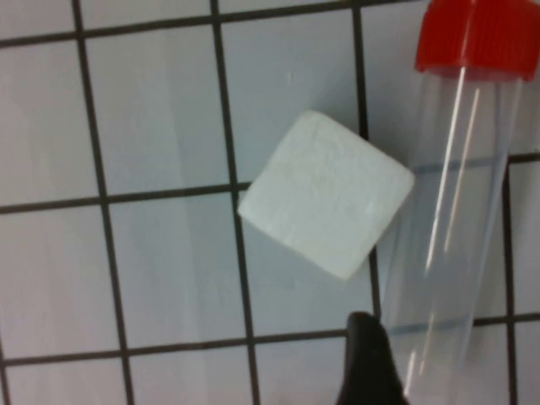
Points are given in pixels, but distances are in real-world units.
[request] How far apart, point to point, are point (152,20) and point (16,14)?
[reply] Around 1.8in, point to point.
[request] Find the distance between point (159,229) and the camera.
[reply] That's 7.2in.
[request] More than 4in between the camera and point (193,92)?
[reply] Yep
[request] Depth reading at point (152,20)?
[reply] Somewhere near 6.9in.
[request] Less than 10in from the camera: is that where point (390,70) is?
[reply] Yep
